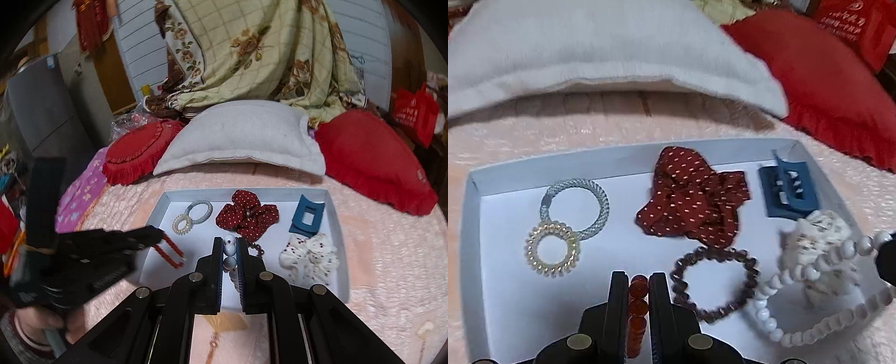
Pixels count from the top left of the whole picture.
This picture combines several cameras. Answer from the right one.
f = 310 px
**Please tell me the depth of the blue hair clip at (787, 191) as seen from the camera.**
approximately 282 millimeters

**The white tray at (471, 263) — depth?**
approximately 175 millimeters

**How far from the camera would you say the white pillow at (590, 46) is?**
approximately 272 millimeters

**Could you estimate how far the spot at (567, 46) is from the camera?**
approximately 267 millimeters

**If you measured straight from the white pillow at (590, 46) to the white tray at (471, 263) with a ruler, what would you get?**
approximately 218 millimeters

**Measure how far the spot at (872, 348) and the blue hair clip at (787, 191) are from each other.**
approximately 181 millimeters

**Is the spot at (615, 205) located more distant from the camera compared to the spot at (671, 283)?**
yes

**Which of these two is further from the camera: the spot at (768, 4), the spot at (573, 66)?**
the spot at (768, 4)

